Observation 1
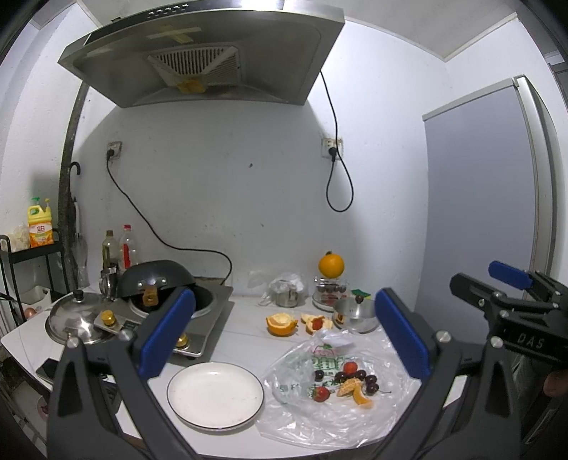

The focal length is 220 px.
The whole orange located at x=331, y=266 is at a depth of 75.3cm.
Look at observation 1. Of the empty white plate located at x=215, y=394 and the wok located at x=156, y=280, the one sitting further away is the wok.
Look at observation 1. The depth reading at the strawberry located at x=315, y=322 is 62.0cm.
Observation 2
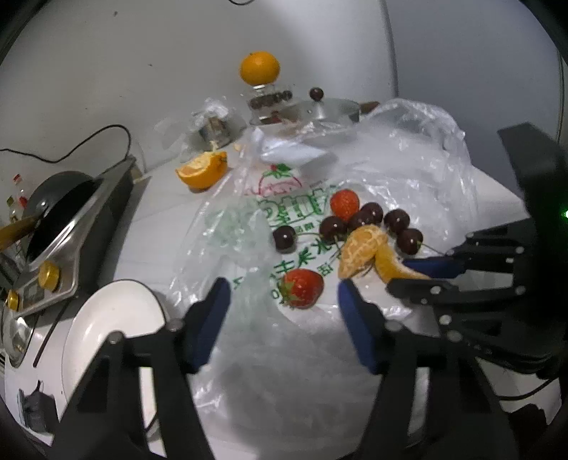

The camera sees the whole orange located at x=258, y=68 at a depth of 38.6cm.
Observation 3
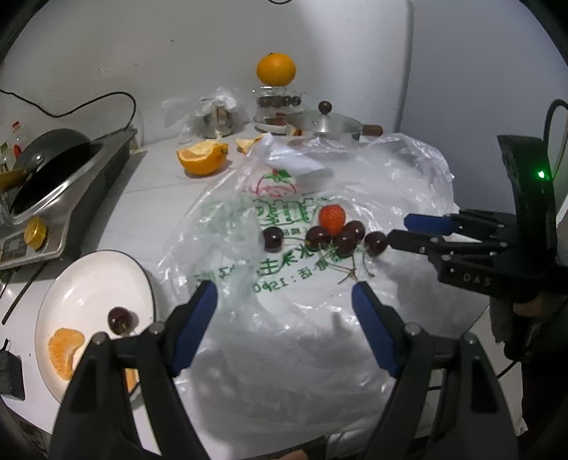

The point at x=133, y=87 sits 39.7cm from the camera.
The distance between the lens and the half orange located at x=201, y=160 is 32.7cm.
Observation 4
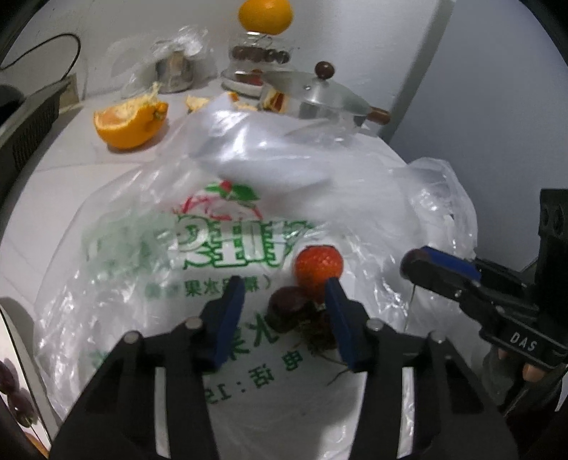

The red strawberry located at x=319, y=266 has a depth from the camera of 13.5cm.
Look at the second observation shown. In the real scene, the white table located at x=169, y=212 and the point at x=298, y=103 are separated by 32.8cm, point to point.
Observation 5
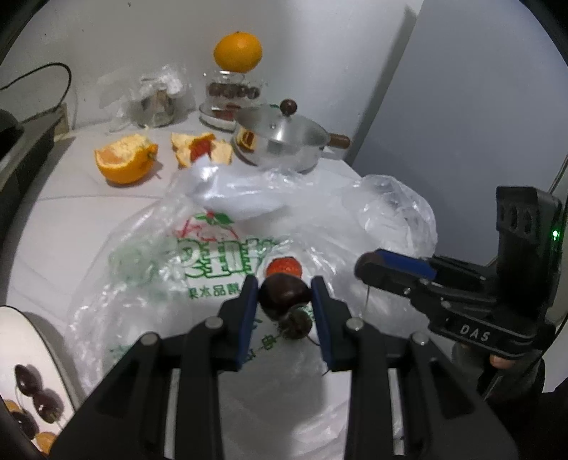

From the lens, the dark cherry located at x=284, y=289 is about 11.0cm away.
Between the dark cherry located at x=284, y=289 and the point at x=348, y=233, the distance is 11.9cm.
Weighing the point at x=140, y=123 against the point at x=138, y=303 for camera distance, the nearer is the point at x=138, y=303.
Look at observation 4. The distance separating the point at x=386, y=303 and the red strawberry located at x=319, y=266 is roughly 7.0cm.
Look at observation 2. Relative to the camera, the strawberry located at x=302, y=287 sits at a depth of 16.1cm.
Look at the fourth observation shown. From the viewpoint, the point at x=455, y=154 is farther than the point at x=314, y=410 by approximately 25.2cm.
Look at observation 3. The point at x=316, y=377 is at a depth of 14.3cm.
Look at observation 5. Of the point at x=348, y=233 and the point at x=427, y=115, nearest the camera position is the point at x=348, y=233.
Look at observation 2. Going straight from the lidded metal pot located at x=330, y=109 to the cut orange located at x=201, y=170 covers 26.7cm.
